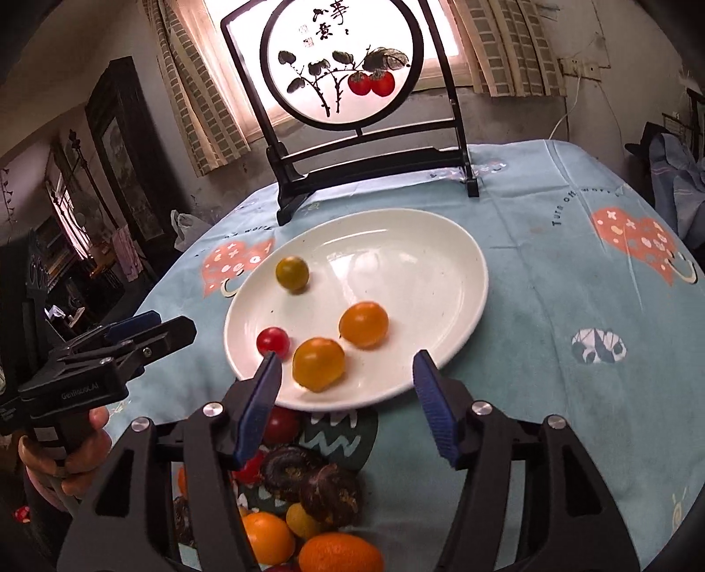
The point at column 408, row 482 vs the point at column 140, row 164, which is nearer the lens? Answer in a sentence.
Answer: In this photo, of the point at column 408, row 482 and the point at column 140, row 164, the one closer to the camera is the point at column 408, row 482.
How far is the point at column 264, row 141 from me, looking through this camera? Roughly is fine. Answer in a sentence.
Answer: Relative to the camera, the point at column 264, row 141 sits at a depth of 110 cm.
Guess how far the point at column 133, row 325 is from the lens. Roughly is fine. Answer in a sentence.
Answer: The depth at the point at column 133, row 325 is 18 cm.
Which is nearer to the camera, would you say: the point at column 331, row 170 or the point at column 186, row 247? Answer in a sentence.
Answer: Of the point at column 331, row 170 and the point at column 186, row 247, the shallower in depth is the point at column 331, row 170.
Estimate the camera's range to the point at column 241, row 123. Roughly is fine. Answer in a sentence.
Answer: The distance from the camera to the point at column 241, row 123 is 103 cm.
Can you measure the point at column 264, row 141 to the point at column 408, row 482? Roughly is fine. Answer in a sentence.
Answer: The 3D distance between the point at column 264, row 141 and the point at column 408, row 482 comes to 133 cm.
